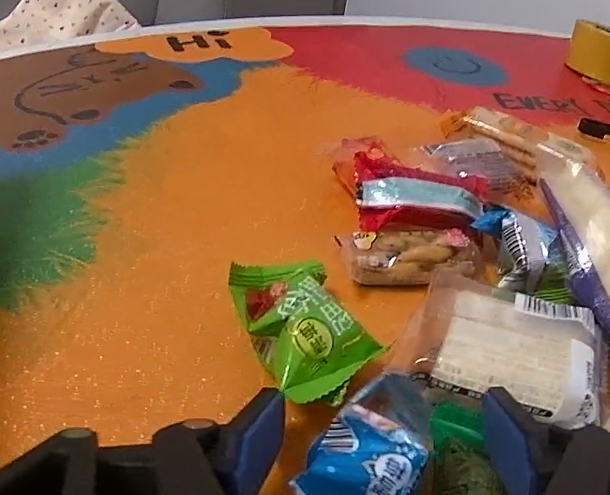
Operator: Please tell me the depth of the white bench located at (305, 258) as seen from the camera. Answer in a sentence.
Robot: This photo doesn't show any white bench.
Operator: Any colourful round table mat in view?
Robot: Yes
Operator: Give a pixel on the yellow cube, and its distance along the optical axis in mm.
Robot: I can't answer that: there isn't a yellow cube in the photo.
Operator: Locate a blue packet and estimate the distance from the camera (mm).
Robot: (369, 472), 129 millimetres
